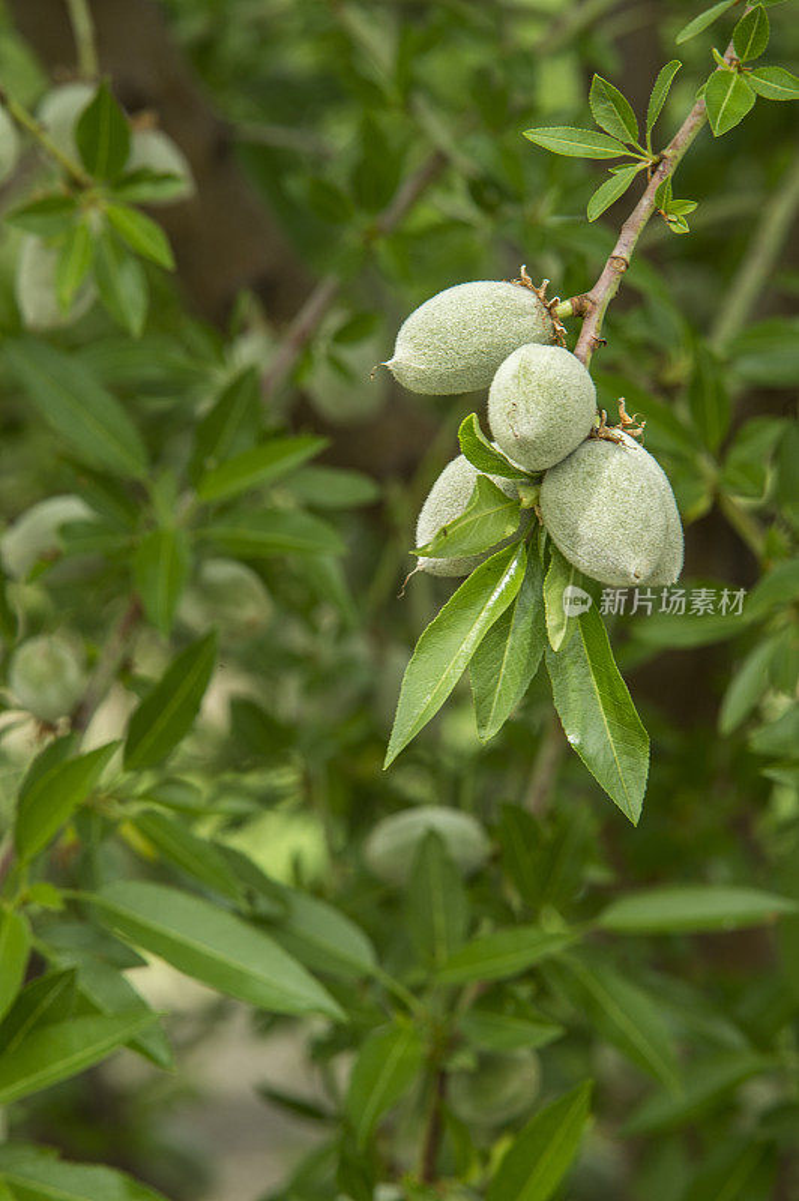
camera depth of the cluster of almonds: 40 cm
range to the thin twig at (636,231): 40 cm
Euclidean the narrow lanceolate leaf at (212,946)–the unripe almond in background at (466,337): 19 cm
